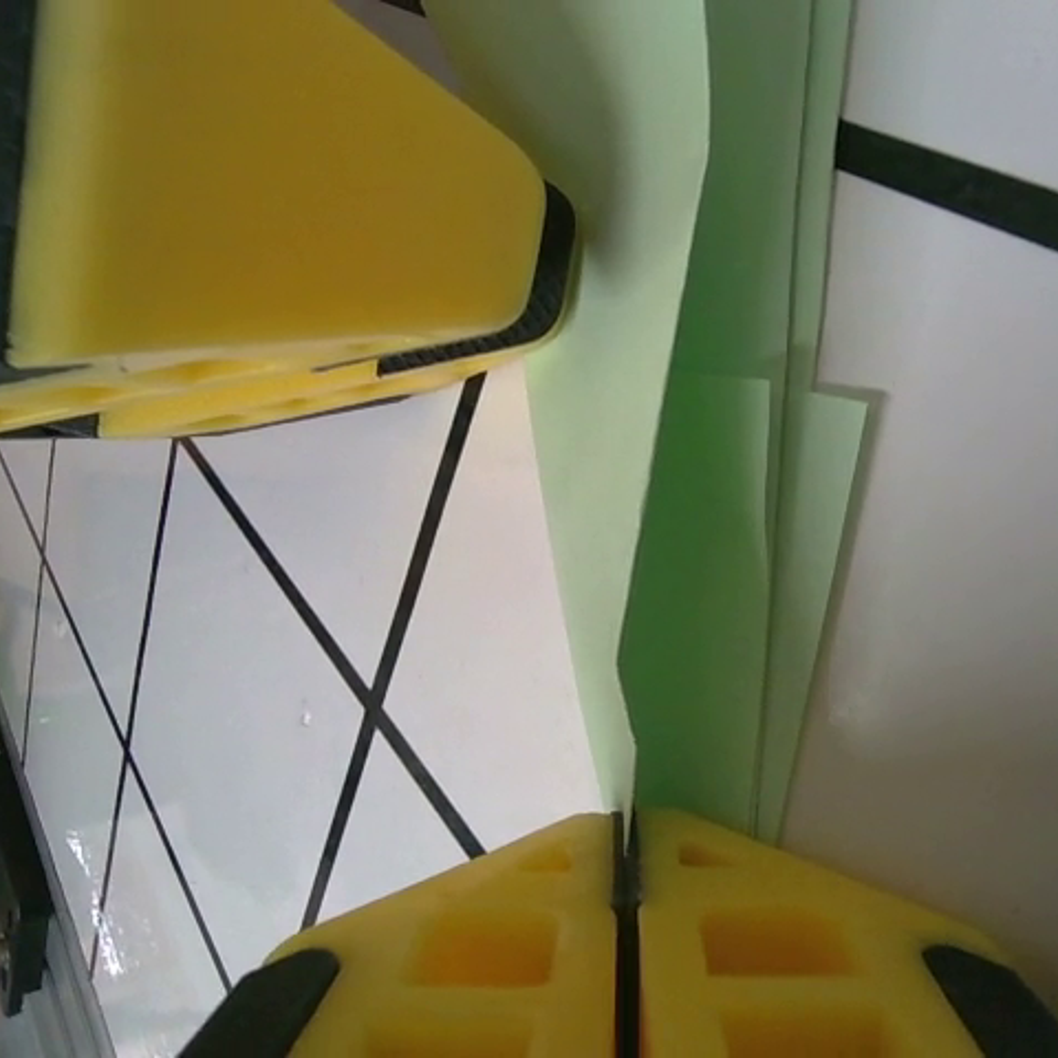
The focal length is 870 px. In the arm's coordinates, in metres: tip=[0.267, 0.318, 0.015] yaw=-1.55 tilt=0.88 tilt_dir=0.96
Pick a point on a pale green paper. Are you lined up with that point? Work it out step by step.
Pale green paper: pixel (598, 87)
Spot straight below the gripper: (669, 844)
Offset right in the image ≈ 0.000 m
Offset up in the image ≈ 0.083 m
Image right, in the arm's axes = (cos(yaw), sin(yaw)) = (cos(-1.55), sin(-1.55)) = (0.021, -1.000)
Image up, in the arm's axes = (-sin(yaw), cos(yaw)) = (1.000, 0.021)
Move = offset right × image right + offset up × image up = 0.000 × (0.021, -1.000) + 0.083 × (1.000, 0.021) = (0.083, 0.002) m
Target = tip + move = (0.267, 0.318) + (0.083, 0.002) = (0.350, 0.320) m
Distance to move = √(0.083² + 0.002²) = 0.083 m
Lined up (within 0.02 m)? 0.083 ≥ 0.02, so no
